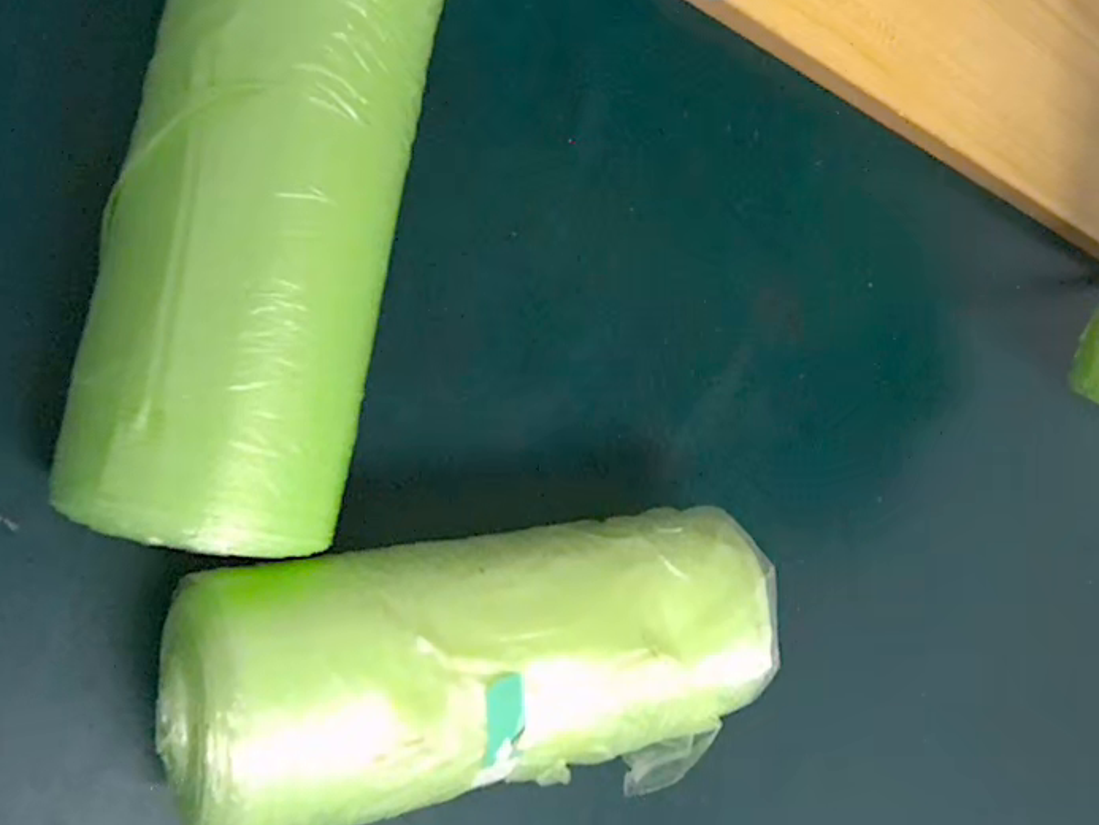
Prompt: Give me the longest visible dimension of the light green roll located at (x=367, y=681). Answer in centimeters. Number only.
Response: 13.8

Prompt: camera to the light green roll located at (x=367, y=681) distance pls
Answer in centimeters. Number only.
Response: 20.8

